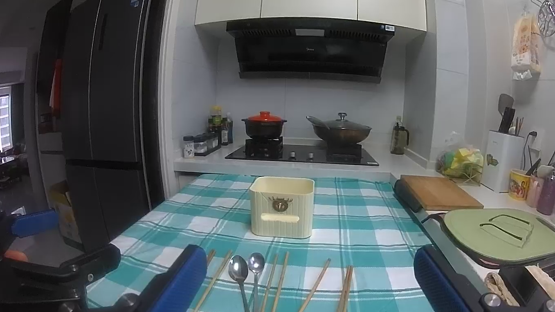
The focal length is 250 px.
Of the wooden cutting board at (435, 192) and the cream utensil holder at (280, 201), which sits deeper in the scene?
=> The wooden cutting board.
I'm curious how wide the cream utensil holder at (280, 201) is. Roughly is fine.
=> About 0.16m.
